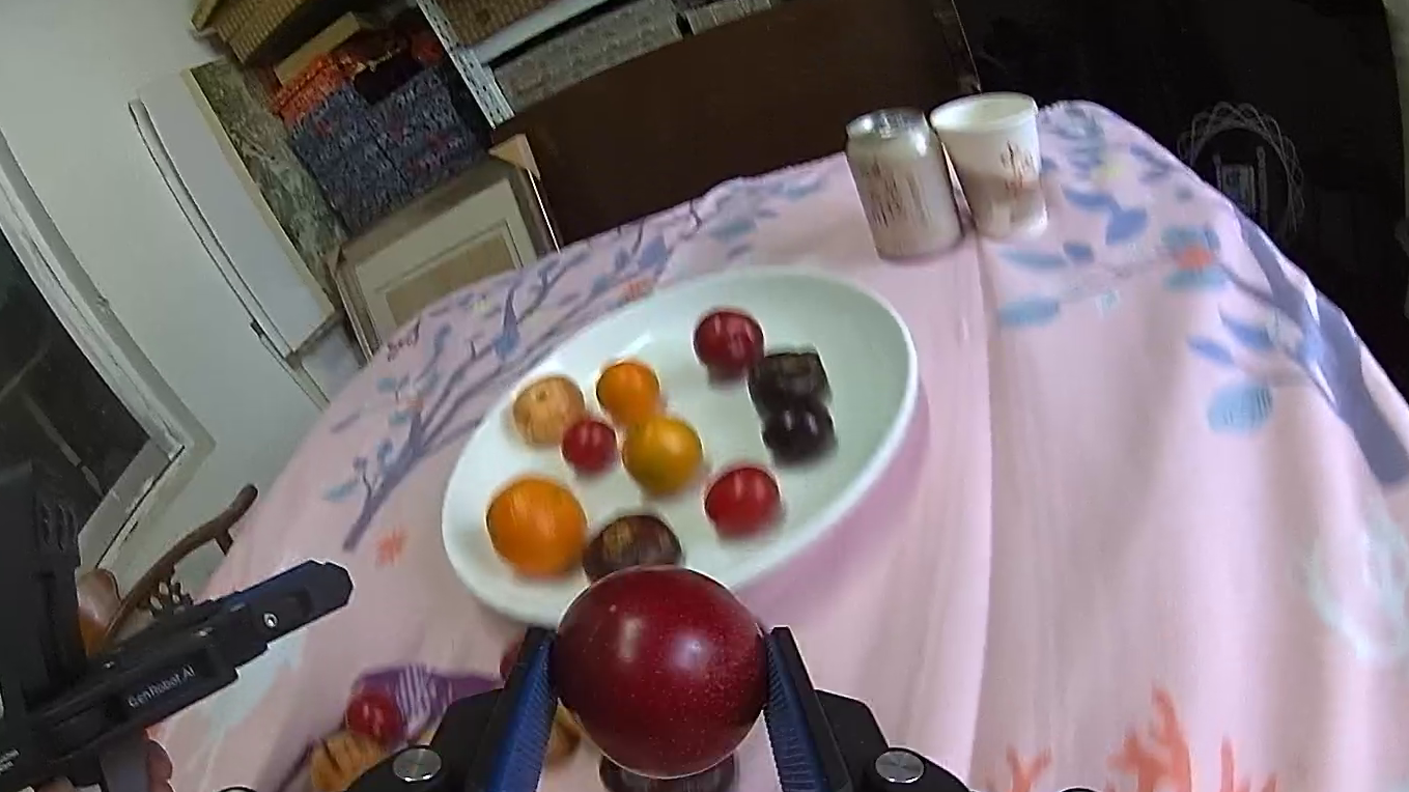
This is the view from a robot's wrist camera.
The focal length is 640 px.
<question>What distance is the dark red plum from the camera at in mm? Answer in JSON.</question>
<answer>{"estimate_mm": 103}</answer>
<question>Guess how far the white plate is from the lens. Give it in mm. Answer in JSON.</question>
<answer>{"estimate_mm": 304}</answer>
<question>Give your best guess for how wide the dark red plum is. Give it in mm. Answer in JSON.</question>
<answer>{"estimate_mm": 39}</answer>
